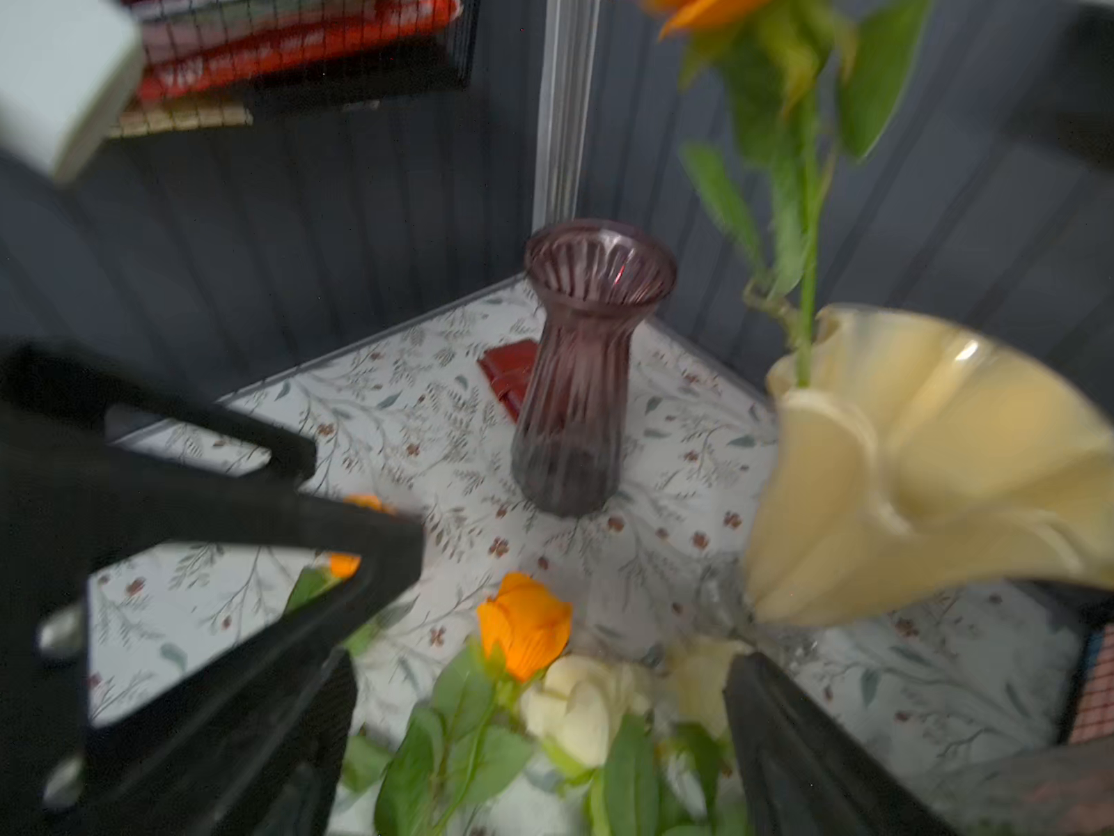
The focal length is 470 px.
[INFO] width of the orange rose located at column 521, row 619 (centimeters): 6
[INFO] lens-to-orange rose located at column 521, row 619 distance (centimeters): 30
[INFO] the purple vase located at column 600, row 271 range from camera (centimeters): 32
